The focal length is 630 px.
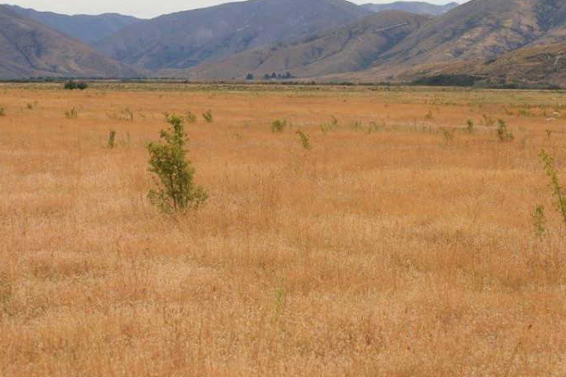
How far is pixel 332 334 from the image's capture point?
21.2ft

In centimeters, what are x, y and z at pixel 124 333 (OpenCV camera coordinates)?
(-159, 144, 630)

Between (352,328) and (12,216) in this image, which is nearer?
(352,328)

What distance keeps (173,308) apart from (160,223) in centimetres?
458

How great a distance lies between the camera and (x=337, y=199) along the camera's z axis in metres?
14.0

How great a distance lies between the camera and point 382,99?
246ft

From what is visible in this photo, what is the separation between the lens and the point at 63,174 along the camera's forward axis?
1656 centimetres

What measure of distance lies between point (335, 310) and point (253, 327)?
3.38ft

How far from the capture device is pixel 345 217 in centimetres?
1192

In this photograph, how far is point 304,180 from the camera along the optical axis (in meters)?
16.4

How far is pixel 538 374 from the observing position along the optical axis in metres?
5.73

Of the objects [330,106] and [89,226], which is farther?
[330,106]

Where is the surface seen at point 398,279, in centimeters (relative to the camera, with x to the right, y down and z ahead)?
(144, 114, 828)

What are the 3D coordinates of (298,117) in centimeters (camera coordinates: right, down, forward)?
(99, -475, 4240)

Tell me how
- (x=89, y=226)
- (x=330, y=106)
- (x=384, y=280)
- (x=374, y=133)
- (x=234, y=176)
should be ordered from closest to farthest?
(x=384, y=280)
(x=89, y=226)
(x=234, y=176)
(x=374, y=133)
(x=330, y=106)

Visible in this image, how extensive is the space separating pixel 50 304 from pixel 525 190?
1186cm

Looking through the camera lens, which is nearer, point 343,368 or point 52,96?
point 343,368

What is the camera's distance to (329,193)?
14564mm

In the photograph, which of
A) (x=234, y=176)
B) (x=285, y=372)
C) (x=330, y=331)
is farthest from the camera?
(x=234, y=176)

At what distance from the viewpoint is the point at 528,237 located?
10858mm

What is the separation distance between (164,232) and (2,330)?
4634 millimetres

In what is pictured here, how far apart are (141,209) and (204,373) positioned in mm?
7541

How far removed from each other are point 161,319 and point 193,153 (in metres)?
15.9
